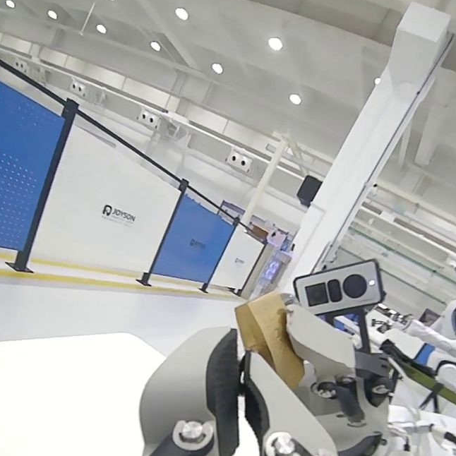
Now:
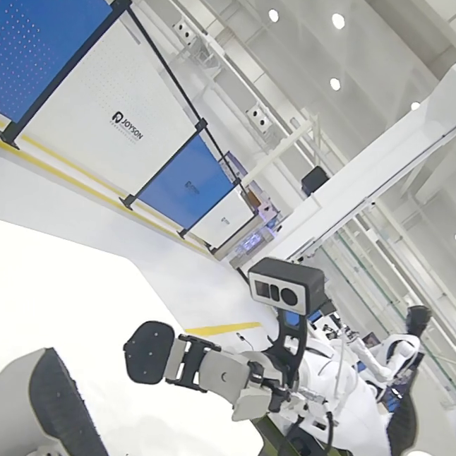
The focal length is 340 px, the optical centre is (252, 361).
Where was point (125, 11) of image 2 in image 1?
[77, 116]
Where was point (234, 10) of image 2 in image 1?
[182, 81]
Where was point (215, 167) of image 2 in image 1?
[213, 218]
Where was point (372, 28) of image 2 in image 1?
[307, 32]
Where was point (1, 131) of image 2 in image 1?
[12, 263]
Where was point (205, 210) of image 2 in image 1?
[217, 259]
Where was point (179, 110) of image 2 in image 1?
[160, 182]
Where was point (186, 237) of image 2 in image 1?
[208, 290]
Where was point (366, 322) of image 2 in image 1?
[416, 301]
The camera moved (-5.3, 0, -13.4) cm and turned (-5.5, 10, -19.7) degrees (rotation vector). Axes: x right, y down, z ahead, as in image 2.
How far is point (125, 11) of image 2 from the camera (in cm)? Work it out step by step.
Same point in image 1: (77, 116)
Lens distortion: too large to triangulate
Depth by eye ~ 190.4 cm
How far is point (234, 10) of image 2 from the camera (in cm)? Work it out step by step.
Same point in image 1: (182, 81)
Lens distortion: too large to triangulate
Depth by eye ~ 499.1 cm
